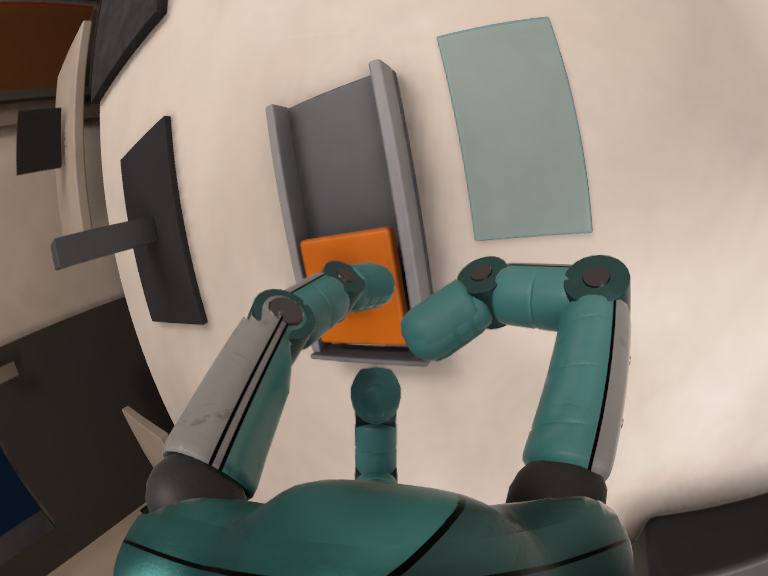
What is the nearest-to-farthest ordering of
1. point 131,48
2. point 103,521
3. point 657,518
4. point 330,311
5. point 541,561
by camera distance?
point 541,561 → point 330,311 → point 657,518 → point 131,48 → point 103,521

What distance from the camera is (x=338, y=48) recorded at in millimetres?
185

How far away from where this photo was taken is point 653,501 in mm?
171

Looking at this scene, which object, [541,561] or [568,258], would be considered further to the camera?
[568,258]

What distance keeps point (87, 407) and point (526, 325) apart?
207.2cm

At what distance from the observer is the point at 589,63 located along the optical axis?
5.01 inches

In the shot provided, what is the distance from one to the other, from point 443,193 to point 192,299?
0.28 meters

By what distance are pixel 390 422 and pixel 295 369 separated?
0.18 m

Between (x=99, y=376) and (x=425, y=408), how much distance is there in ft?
6.37

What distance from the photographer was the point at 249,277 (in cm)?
27.9

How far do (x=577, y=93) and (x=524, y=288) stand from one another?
0.14 meters

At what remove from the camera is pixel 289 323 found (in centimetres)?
8.2

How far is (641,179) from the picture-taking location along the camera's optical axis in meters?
0.14

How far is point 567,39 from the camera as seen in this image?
0.418 feet

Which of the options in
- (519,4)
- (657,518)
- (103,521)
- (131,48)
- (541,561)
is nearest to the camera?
(541,561)

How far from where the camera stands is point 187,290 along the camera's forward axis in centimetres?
31.7

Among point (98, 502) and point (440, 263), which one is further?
point (98, 502)

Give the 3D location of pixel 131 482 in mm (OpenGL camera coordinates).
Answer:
(-1512, -1165, -1303)

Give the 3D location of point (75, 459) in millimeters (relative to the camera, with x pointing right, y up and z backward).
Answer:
(-1664, -925, -1026)

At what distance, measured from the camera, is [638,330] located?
157 millimetres

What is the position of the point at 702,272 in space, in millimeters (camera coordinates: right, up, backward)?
(189, 9, -129)

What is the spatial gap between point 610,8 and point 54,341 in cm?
209.4
